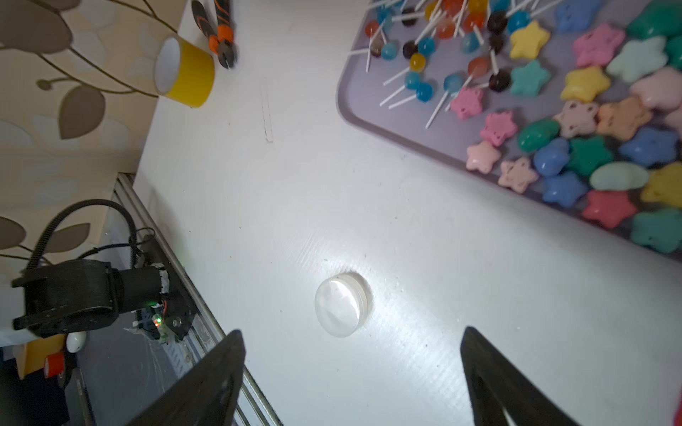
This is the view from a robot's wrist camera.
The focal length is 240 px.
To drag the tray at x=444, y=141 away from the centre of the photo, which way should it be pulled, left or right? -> right
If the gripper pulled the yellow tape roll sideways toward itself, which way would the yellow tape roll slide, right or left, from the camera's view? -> right
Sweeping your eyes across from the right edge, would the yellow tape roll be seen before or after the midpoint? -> after
